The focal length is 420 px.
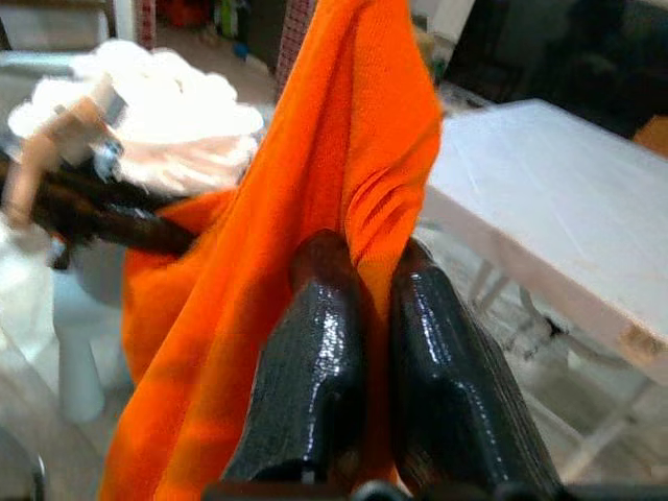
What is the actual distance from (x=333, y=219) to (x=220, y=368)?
0.136 ft

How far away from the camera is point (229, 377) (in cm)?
9.3

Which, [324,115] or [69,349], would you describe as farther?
[69,349]

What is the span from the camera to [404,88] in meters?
0.08

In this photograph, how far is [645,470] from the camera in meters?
1.14

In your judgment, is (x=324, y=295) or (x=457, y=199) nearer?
(x=324, y=295)

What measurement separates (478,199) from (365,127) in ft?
1.50

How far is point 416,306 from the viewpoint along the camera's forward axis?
0.211 ft

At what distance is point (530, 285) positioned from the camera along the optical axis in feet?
1.47

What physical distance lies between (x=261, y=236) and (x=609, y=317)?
42.8cm

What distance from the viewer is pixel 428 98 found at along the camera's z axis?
85 mm

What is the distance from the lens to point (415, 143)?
83 millimetres

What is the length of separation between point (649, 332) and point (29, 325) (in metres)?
1.24

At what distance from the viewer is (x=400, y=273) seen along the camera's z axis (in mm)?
72

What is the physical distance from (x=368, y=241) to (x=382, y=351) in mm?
20

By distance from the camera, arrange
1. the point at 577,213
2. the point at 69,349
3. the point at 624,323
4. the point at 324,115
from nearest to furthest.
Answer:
the point at 324,115 < the point at 624,323 < the point at 577,213 < the point at 69,349

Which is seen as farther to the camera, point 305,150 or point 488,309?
point 488,309

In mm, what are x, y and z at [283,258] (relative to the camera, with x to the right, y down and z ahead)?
(-11, 3, 96)

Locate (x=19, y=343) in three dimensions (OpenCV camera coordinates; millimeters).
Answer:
(-746, 239, 1011)

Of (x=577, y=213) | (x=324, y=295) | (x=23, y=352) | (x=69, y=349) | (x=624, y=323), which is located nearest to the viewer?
(x=324, y=295)

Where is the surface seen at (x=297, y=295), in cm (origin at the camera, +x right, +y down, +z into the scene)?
(-0.6, 0.8, 6.9)

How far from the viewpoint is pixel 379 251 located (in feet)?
0.25

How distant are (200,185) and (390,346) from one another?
0.56m
